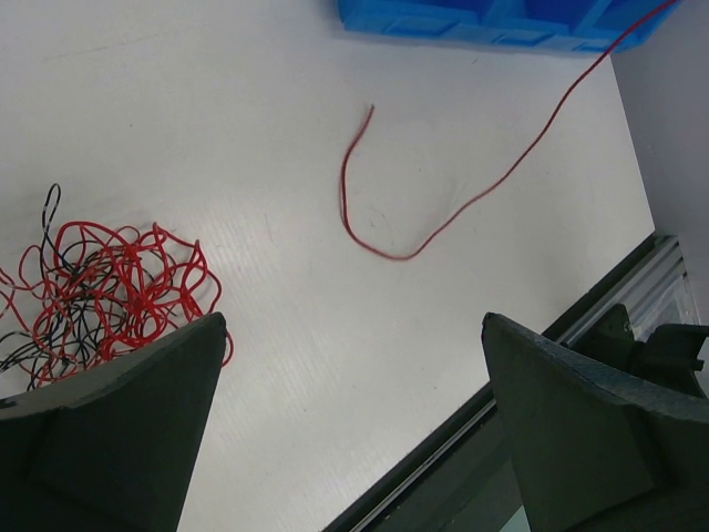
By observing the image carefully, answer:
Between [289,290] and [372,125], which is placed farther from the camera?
[372,125]

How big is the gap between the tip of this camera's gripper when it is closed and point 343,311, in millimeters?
268

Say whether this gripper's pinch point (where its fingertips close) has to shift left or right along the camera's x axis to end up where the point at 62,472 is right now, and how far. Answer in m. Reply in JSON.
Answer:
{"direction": "left", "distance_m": 0.045}

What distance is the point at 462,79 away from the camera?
0.492m

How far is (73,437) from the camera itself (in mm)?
71

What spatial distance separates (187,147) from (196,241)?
77 mm

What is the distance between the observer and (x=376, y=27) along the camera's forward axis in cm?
39.9

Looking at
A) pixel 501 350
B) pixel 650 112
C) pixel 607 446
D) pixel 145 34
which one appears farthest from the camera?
pixel 650 112

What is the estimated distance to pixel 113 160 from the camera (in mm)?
317

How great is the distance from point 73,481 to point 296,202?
1.098 ft

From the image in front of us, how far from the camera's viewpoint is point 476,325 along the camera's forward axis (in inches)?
19.86

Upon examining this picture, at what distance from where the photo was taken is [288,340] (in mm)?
388

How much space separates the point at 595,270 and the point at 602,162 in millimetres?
161

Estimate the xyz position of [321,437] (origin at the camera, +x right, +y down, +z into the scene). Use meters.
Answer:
(-0.033, 0.153, 0.405)

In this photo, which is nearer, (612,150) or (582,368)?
(582,368)

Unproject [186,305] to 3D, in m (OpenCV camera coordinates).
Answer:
(-0.133, 0.025, 0.337)

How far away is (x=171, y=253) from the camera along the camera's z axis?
0.337m

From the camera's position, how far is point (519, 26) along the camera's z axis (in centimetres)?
46.0

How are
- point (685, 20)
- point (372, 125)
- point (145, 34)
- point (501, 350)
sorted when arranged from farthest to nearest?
point (685, 20) → point (372, 125) → point (145, 34) → point (501, 350)

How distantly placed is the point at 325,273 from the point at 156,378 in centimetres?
30.8

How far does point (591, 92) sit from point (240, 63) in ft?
1.674

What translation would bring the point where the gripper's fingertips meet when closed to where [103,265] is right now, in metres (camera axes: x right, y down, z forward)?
(-0.181, -0.023, 0.161)

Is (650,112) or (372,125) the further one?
(650,112)

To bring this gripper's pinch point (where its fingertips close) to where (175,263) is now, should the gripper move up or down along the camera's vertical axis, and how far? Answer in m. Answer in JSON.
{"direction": "up", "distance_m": 0.025}

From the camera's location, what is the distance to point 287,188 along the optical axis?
0.386 metres

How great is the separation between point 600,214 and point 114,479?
69.3 centimetres

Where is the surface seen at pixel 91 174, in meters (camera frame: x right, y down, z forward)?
(-0.191, -0.071, 0.310)
